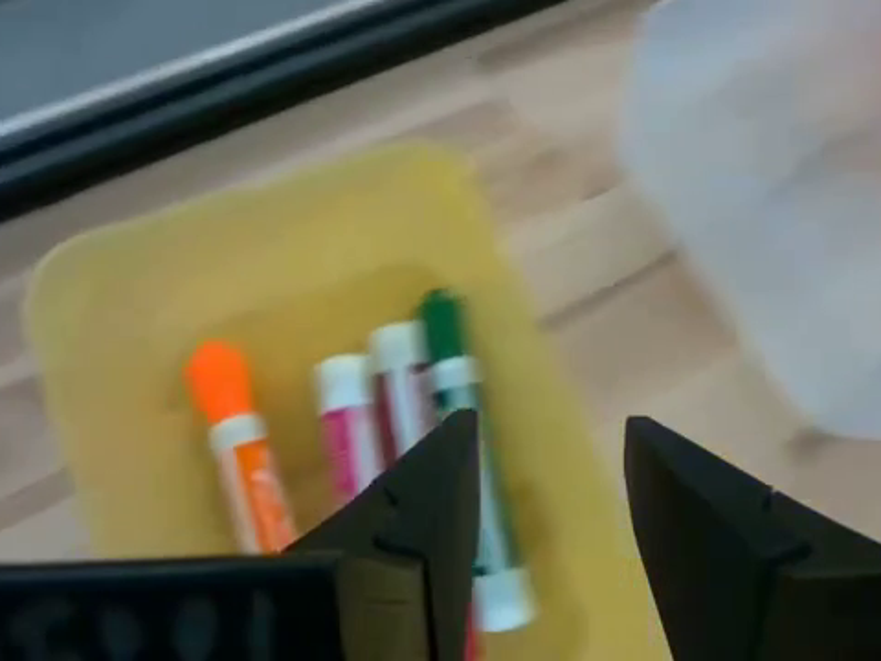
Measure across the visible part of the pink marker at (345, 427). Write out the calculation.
True size: about 1.8 cm
Opposite edges: (323, 431), (375, 423)
Apparent size = sqrt((375 - 323)^2 + (431 - 423)^2) = 53 px
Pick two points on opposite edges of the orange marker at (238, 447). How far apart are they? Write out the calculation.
True size: about 1.6 cm
Opposite edges: (216, 454), (266, 439)
Apparent size = sqrt((266 - 216)^2 + (454 - 439)^2) = 52 px
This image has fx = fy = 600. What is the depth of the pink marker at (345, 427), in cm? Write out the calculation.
Depth = focal length * true size / apparent size = 600 * 1.8 / 53 = 20.4 cm
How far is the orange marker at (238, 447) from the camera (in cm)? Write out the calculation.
Depth = focal length * true size / apparent size = 600 * 1.6 / 52 = 18.5 cm
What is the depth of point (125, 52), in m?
0.245
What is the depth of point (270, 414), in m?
0.212
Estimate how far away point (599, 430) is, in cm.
22.9
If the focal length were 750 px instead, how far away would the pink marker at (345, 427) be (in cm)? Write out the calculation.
Depth = focal length * true size / apparent size = 750 * 1.8 / 53 = 25.5 cm
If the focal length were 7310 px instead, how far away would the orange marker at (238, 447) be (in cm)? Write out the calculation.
Depth = focal length * true size / apparent size = 7310 * 1.6 / 52 = 224.9 cm
